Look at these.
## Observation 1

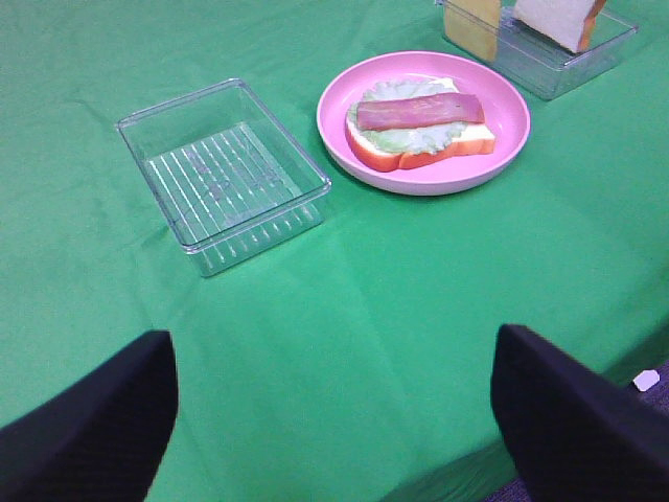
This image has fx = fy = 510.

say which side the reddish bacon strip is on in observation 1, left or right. Right.
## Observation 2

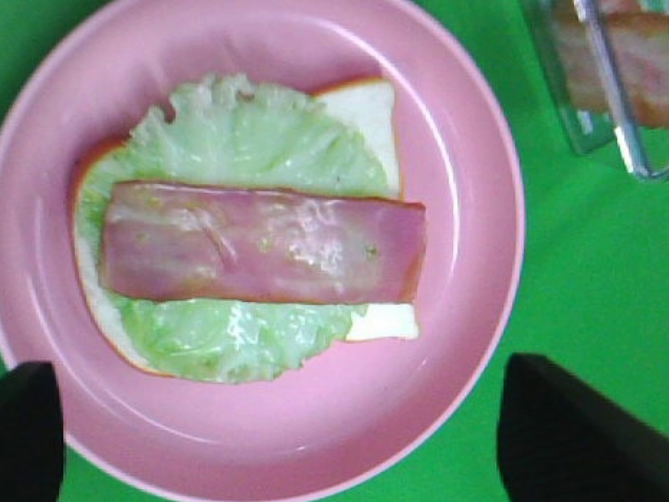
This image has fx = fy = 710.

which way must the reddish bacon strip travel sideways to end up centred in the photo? Right.
